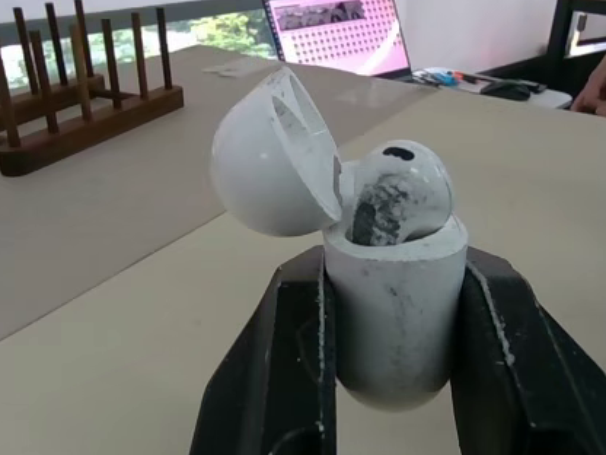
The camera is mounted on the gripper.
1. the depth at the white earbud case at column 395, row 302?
7.5 cm
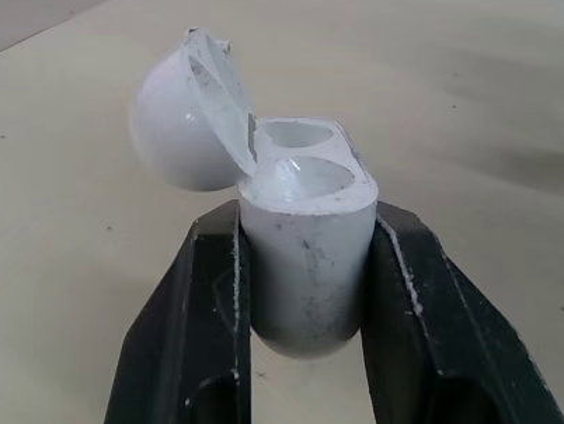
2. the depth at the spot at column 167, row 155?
7.3 cm
